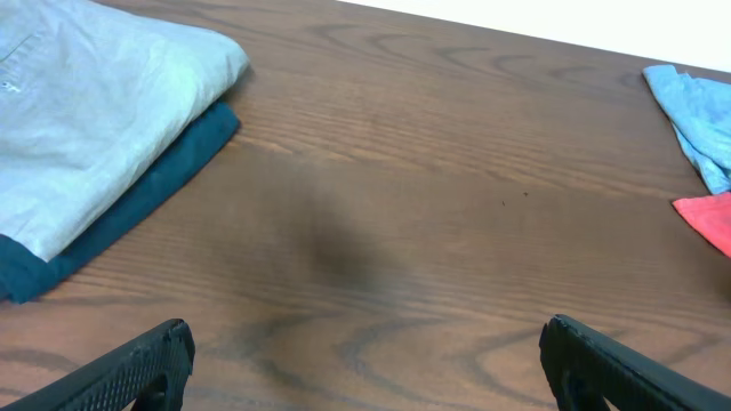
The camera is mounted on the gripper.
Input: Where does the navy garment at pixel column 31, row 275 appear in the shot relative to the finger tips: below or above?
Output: Above
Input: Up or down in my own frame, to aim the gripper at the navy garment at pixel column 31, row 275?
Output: Down
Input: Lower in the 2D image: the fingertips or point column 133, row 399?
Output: Point column 133, row 399
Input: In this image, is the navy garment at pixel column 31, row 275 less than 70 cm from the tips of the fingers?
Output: Yes
